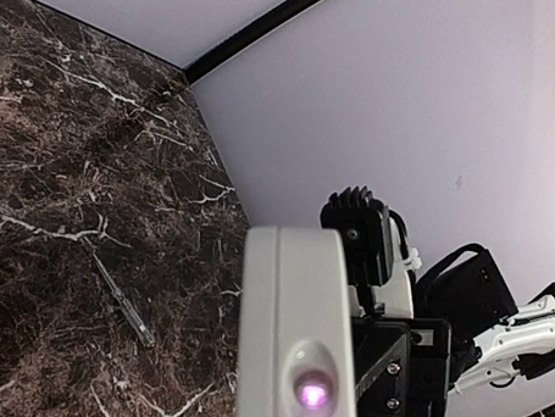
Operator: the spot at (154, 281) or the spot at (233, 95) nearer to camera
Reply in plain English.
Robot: Comparing the spot at (154, 281) with the spot at (233, 95), the nearer to the camera is the spot at (154, 281).
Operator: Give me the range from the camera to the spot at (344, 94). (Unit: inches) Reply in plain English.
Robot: Along the camera's viewing axis, the spot at (344, 94) is 32.6 inches out.
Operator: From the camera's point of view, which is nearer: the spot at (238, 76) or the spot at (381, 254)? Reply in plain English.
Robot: The spot at (238, 76) and the spot at (381, 254) differ in depth, and the closer of them is the spot at (381, 254).
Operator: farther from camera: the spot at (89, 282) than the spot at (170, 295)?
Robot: no
